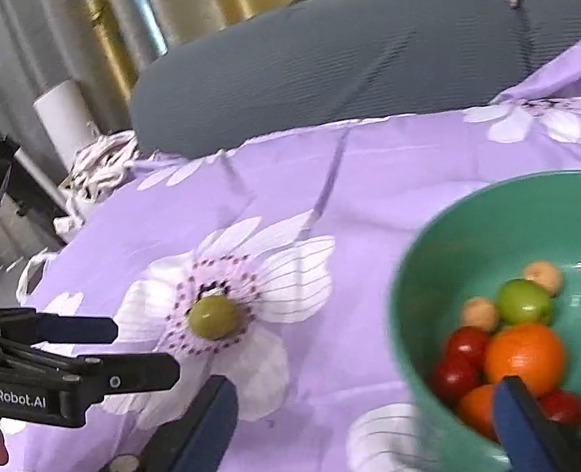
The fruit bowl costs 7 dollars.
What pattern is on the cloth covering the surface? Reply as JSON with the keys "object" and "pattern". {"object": "cloth", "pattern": "large white flowers"}
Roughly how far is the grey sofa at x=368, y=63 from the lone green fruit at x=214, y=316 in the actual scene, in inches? Around 19 in.
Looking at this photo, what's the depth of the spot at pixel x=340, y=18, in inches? Around 24 in.
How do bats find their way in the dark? Most bats use echolocation, listening for the echoes of their own calls.
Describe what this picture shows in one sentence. A robot gripper is over a purple cloth with white flowers, with a small green fruit on the cloth and a green bowl of mixed round fruits to the right.
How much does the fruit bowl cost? 7 dollars
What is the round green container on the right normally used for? Holding or serving food
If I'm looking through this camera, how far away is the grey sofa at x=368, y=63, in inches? Around 24 in.
